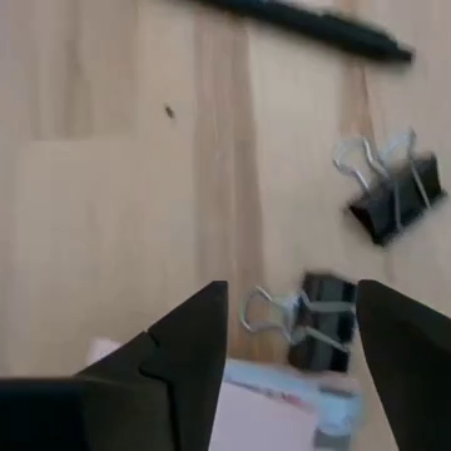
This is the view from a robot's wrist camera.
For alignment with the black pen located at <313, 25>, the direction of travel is right.
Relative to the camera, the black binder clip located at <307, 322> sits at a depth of 139 millimetres.
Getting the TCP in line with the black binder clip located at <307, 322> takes 8 millimetres right and 24 millimetres down.
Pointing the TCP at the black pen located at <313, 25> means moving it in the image up.
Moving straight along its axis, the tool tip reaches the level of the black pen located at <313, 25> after 88 millimetres.
